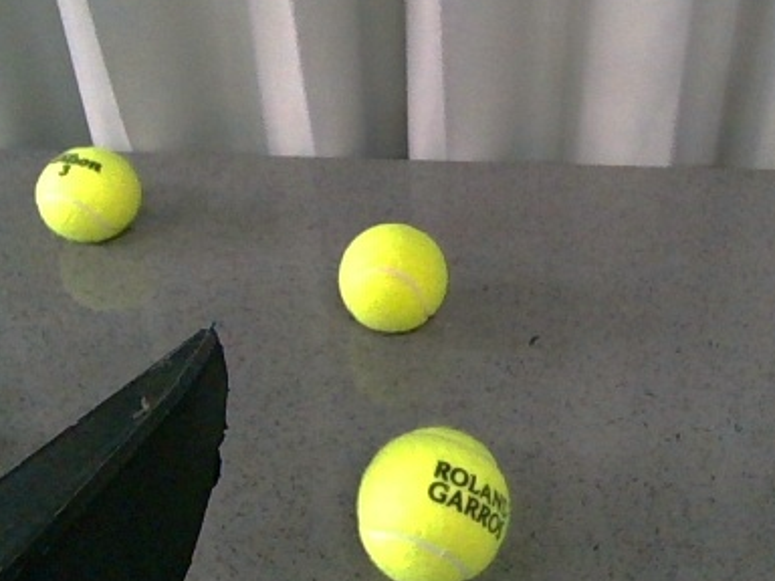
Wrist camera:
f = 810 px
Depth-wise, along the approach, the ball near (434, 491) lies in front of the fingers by 0.147 m.
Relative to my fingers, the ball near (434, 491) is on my left.
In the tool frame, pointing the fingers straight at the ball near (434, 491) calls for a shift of 0.029 m left and 0.210 m down.
